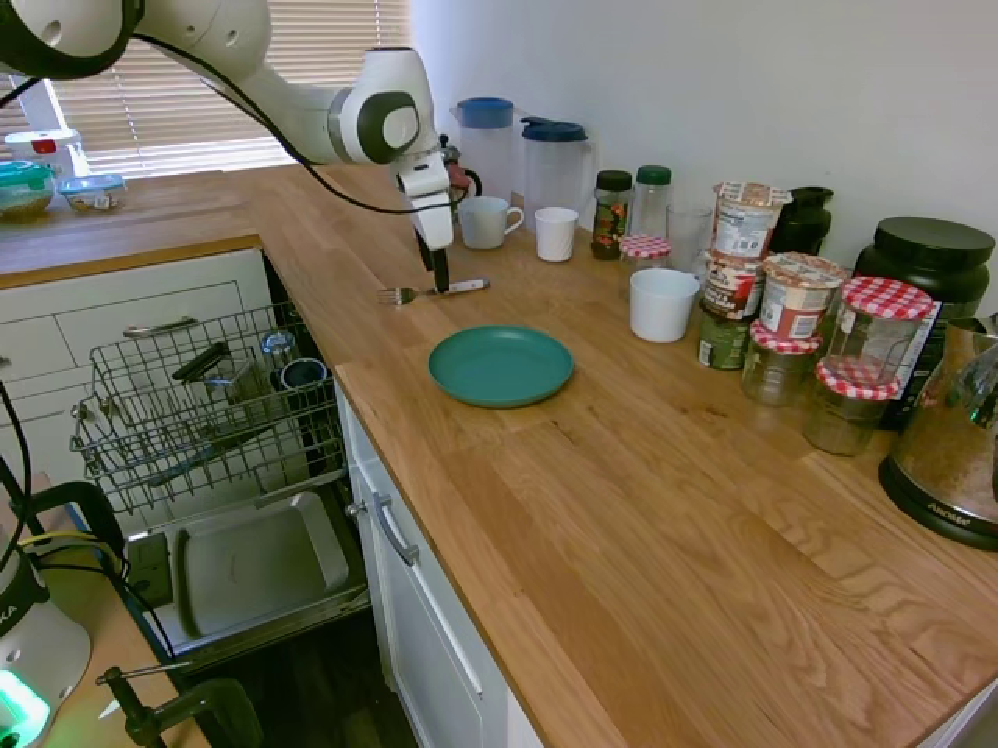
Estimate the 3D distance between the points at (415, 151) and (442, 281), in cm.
20.0
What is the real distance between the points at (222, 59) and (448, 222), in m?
0.351
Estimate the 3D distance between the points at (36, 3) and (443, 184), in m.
0.500
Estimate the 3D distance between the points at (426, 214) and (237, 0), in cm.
34.5
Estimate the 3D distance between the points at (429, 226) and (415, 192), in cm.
5.0
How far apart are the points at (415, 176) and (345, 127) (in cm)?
12.1
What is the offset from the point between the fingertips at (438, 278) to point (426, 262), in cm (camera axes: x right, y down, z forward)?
-2.3, -3.0, 2.2
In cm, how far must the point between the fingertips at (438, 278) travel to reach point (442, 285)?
5.0
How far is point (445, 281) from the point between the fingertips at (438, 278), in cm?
5.3
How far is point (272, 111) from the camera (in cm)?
74.8
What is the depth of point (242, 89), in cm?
69.2
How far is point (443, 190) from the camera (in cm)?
84.9
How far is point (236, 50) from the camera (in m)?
0.567
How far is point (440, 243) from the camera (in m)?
0.866
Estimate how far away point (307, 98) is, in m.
0.776
